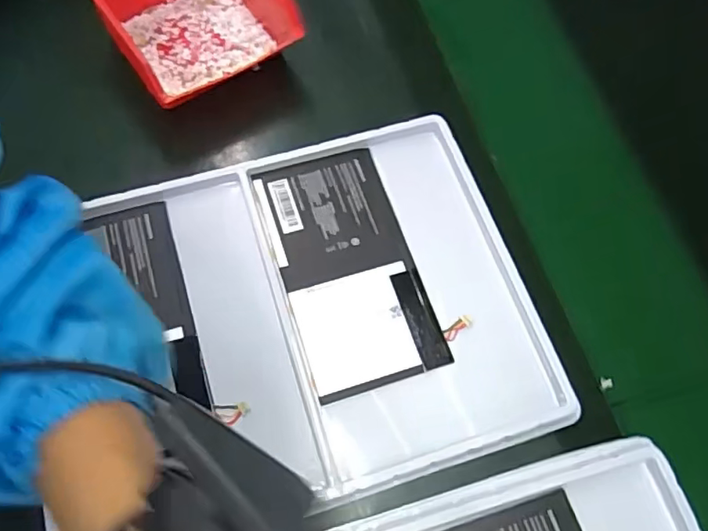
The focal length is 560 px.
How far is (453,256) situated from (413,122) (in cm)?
11.2

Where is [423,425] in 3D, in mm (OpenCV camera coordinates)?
(43, 100, 346)

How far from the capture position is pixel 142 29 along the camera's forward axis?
1.521ft

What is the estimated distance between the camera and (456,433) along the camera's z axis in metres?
0.34

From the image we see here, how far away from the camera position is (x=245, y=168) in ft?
1.33

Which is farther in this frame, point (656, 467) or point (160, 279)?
point (160, 279)

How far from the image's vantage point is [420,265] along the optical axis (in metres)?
0.39

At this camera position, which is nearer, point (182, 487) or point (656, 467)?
point (182, 487)

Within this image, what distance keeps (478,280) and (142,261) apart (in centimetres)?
23.3

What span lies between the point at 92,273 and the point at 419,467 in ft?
0.70

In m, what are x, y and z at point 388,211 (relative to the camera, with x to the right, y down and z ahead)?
(0.025, -0.039, 0.404)

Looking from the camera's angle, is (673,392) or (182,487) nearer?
(182,487)

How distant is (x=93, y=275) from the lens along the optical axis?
268 millimetres

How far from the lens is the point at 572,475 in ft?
1.04

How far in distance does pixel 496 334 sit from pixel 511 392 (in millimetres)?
39

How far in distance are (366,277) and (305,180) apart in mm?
88

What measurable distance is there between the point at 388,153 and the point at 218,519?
0.29 meters

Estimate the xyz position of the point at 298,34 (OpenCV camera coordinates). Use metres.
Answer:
(-0.042, -0.175, 0.423)

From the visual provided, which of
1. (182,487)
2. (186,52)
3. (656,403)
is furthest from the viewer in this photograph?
(186,52)

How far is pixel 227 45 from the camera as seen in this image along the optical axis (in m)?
0.46

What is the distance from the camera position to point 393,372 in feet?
1.18

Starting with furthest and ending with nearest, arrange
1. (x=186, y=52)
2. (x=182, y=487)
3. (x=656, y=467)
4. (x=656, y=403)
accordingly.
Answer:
(x=186, y=52), (x=656, y=403), (x=656, y=467), (x=182, y=487)

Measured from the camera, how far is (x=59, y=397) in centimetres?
23.3
